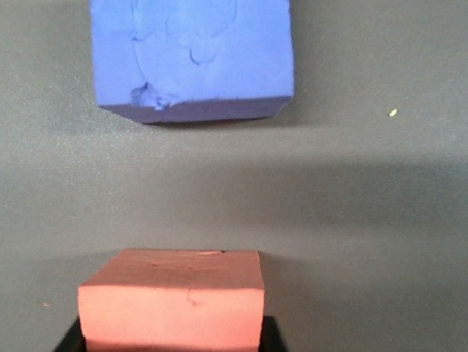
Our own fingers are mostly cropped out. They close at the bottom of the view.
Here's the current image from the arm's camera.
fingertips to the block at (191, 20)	124 millimetres
